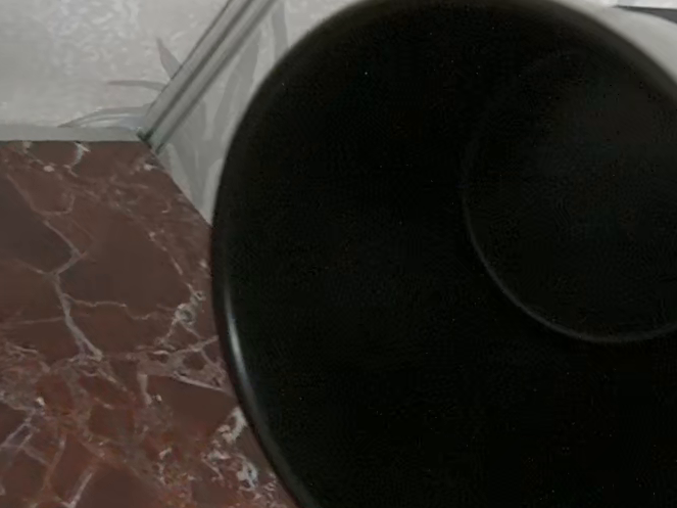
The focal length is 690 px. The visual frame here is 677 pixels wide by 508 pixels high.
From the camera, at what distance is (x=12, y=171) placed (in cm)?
64.5

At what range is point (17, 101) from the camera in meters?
0.709

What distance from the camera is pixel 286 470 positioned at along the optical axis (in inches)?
4.05

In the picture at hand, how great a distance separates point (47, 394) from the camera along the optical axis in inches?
20.11

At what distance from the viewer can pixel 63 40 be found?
0.690 m

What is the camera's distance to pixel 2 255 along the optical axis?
56.7 centimetres

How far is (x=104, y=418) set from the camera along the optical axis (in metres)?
0.530

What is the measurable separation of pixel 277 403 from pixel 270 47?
792 mm

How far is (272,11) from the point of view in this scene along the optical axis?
84.2 cm

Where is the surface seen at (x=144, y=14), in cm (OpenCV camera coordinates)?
(-20.8, -24.5, 74.9)

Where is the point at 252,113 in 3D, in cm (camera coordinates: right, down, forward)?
(-1.1, -1.8, 9.5)

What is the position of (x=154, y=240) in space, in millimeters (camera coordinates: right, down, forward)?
(-187, -15, 729)

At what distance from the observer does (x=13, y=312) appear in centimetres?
53.7
